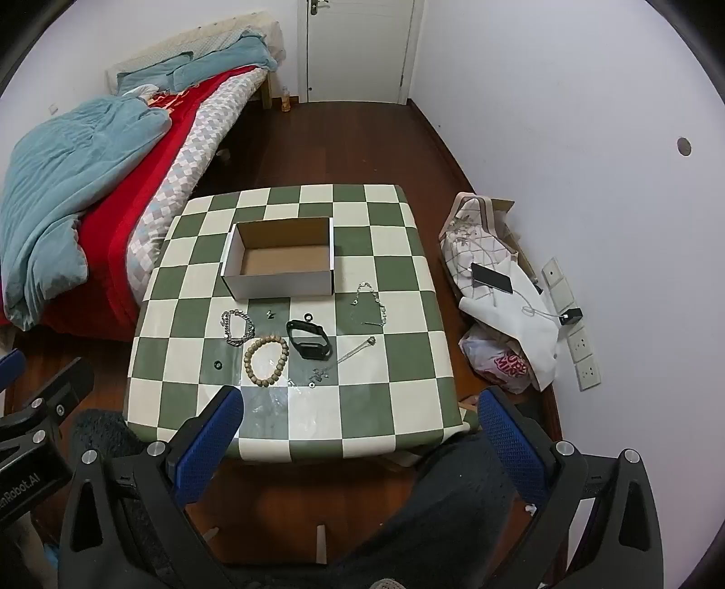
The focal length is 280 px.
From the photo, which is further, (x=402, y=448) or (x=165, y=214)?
(x=165, y=214)

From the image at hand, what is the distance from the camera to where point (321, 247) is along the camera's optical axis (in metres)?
0.518

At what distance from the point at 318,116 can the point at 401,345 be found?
202.3 centimetres

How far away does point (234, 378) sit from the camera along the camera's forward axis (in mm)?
386

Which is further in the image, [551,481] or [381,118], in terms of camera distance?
[381,118]

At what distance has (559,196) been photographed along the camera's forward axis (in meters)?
0.688

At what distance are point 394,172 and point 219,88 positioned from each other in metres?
1.096

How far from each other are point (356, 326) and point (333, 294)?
6.9 centimetres

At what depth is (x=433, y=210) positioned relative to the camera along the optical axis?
4.155 ft

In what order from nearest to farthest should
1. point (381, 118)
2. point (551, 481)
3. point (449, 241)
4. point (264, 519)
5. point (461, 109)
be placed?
point (551, 481)
point (264, 519)
point (449, 241)
point (461, 109)
point (381, 118)

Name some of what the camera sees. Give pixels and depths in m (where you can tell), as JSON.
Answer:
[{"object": "silver pin", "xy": [356, 350], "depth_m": 0.426}, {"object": "checkered table", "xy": [385, 408], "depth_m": 0.386}, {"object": "wooden bead bracelet", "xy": [266, 360]}, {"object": "black watch band", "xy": [309, 340]}, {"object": "thin silver chain", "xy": [369, 302]}, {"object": "phone", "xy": [492, 277], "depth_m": 0.818}]

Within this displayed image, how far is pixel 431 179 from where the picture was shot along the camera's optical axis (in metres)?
1.401

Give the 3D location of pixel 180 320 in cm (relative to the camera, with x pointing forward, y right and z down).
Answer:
(42.2, -32.2, 2.3)

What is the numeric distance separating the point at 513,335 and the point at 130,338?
3.540 feet

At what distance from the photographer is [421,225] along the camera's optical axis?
1.202m

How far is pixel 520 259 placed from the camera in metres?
0.895

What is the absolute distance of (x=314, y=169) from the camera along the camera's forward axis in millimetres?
1356

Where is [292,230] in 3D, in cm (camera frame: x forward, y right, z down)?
(48.2, -12.3, -13.9)
